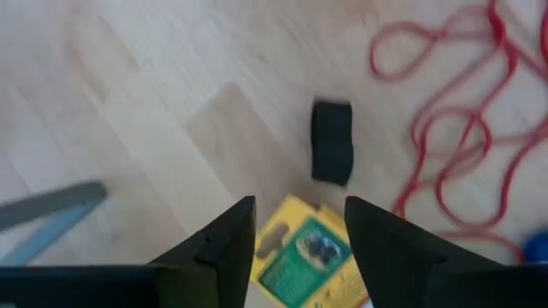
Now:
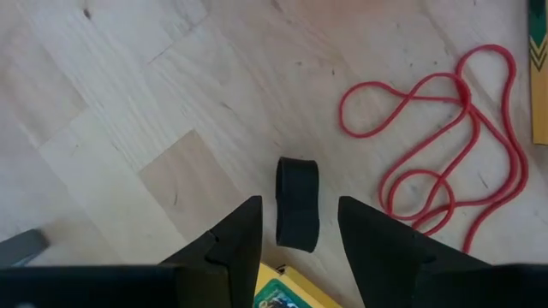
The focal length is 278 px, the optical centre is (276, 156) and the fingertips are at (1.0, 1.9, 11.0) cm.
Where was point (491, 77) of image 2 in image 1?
[529, 9]
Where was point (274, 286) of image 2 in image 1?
[310, 222]
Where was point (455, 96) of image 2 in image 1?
[488, 32]
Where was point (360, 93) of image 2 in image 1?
[390, 38]
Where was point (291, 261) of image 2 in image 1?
[326, 197]
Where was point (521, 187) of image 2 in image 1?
out of view
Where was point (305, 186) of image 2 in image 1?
[339, 125]
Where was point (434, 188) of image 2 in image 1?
[468, 126]
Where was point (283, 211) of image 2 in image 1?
[318, 147]
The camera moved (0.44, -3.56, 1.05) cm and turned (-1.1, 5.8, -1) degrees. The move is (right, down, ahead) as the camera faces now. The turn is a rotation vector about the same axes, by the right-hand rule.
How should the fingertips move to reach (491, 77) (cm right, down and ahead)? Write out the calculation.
Same point in image 1: (529, 9)
Lens distortion: small
Without the rotation = (529, 9) rotated by (1.1, -5.8, 1) degrees = (486, 18)
Parallax in y = 18 − 77 = -59 px
Pixels from centre = 18 − 156 = -138 px
Depth = (focal length × move down − pixels from centre × move ahead) ÷ parallax = (278 × (-3.56) − (-138) × 1.05) ÷ (-59) = (-989.68 − (-144.9)) ÷ (-59) = -844.78 ÷ (-59) = 14.3 cm
Right of the camera = (x − centre x) × depth ÷ focal length = (491 − 276) × 14.3 ÷ 278 = 11.1 cm
Down from the camera = (y − centre y) × depth ÷ focal length = (77 − 156) × 14.3 ÷ 278 = -4.1 cm
From the fingertips = (right, down, depth) − fingertips = (11.1, -4.1, 14.3) − (1.0, 1.9, 11.0) = (10.1, -6.0, 3.3) cm
Would the fingertips close on that exact spot? no
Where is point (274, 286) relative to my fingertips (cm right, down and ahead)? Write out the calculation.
Same point in image 1: (310, 222)
Lens distortion: small
Without the rotation = (310, 222) rotated by (1.1, -5.8, 1) degrees = (281, 216)
Parallax in y = 216 − 286 = -70 px
Pixels from centre = 216 − 156 = 60 px
Depth = (focal length × move down − pixels from centre × move ahead) ÷ parallax = (278 × (-3.56) − 60 × 1.05) ÷ (-70) = (-989.68 − 63) ÷ (-70) = -1052.68 ÷ (-70) = 15.0 cm
Right of the camera = (x − centre x) × depth ÷ focal length = (274 − 276) × 15.0 ÷ 278 = -0.1 cm
Down from the camera = (y − centre y) × depth ÷ focal length = (286 − 156) × 15.0 ÷ 278 = 7.0 cm
From the fingertips = (right, down, depth) − fingertips = (-0.1, 7.0, 15.0) − (1.0, 1.9, 11.0) = (-1.1, 5.1, 4.0) cm
Would the fingertips close on that exact spot? no
